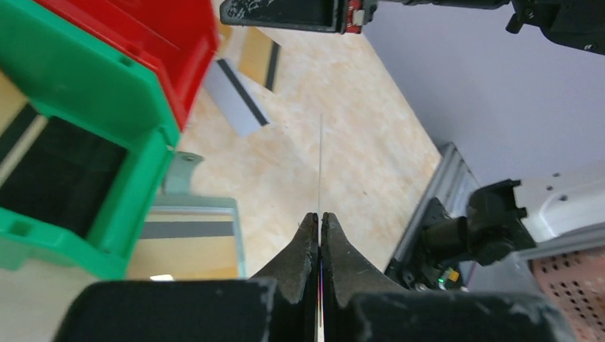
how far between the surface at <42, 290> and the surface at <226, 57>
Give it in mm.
274 millimetres
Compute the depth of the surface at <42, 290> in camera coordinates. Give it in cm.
21.1 centimetres
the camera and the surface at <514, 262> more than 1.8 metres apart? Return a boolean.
False
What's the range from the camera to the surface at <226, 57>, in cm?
38.7 centimetres
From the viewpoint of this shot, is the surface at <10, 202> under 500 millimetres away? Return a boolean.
True
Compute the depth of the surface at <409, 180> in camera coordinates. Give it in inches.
21.8 inches
